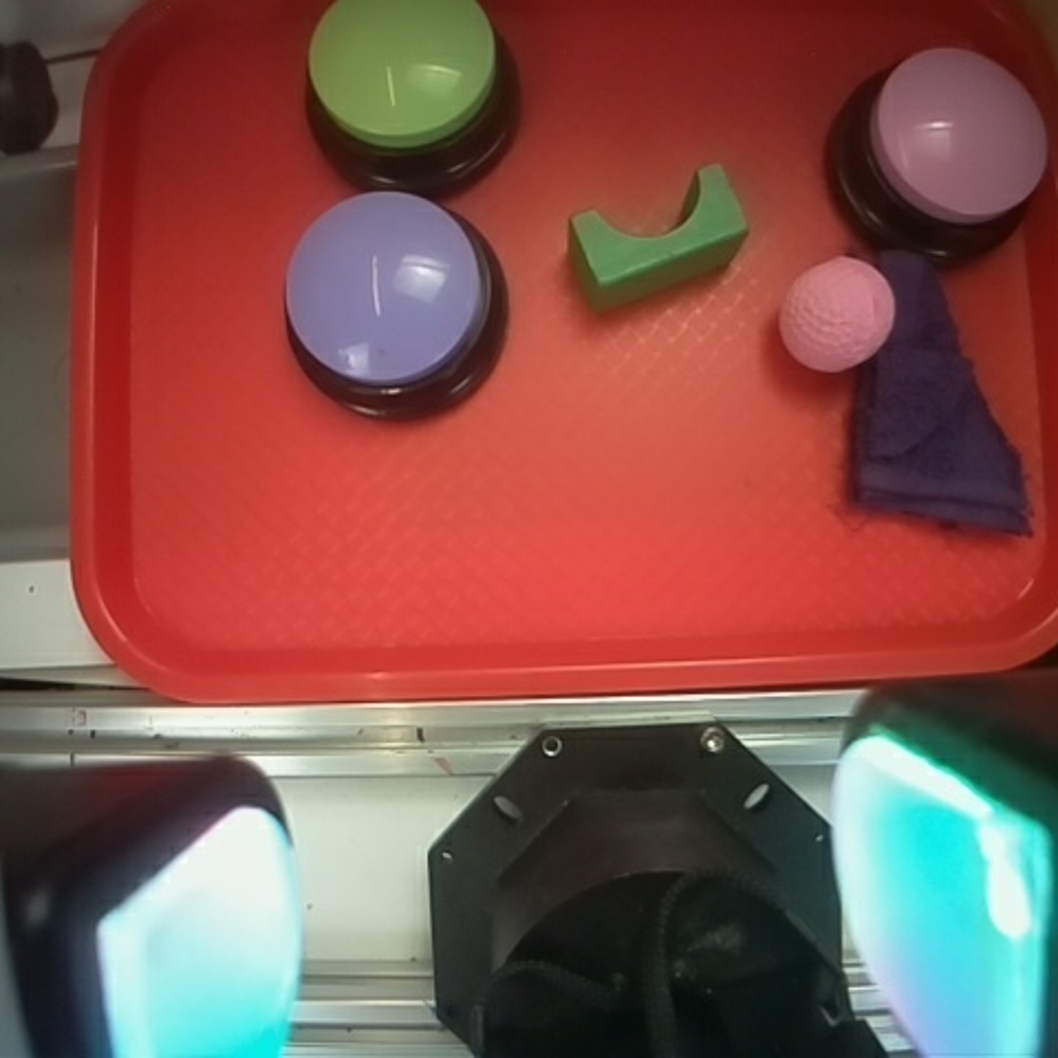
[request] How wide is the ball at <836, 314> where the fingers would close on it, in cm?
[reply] 4.2 centimeters
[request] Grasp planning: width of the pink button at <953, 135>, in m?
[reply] 0.070 meters
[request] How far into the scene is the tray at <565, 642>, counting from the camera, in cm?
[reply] 29.4 centimeters
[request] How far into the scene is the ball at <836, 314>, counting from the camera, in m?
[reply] 0.262 meters
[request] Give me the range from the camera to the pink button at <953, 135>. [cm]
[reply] 26.1 centimeters
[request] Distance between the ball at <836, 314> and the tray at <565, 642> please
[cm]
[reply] 16.2 centimeters
